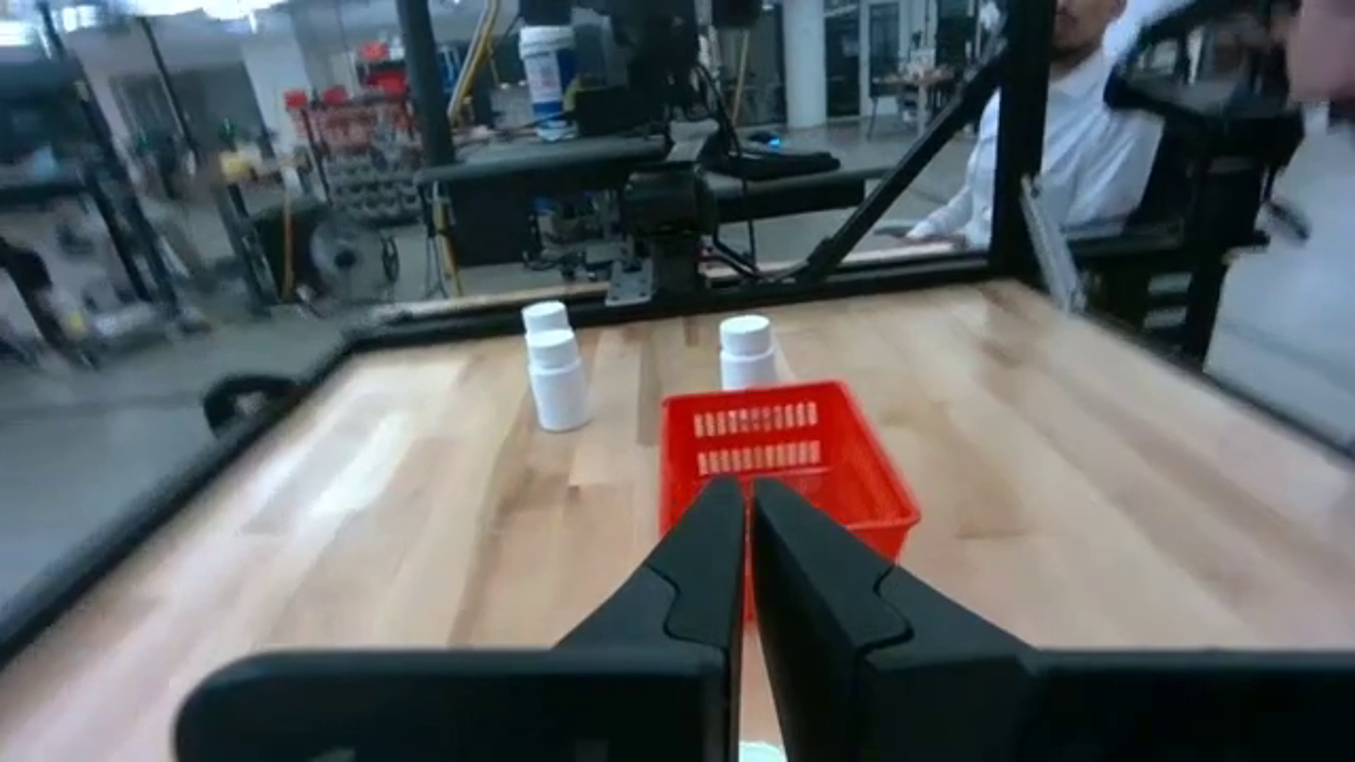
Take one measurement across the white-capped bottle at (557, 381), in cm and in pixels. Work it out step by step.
Real span ≈ 7.7 cm
Edges: (547, 332), (568, 429)
Span in the image = sqrt((568 - 547)^2 + (429 - 332)^2) = 99 px
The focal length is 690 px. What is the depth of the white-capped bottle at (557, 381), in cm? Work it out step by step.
Distance = focal length * real span / span in the image = 690 * 7.7 / 99 = 53.7 cm
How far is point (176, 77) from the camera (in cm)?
325.0
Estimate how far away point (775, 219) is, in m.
1.120
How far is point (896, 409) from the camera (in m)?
0.500
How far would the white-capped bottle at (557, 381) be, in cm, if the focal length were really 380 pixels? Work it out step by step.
Distance = focal length * real span / span in the image = 380 * 7.7 / 99 = 29.6 cm
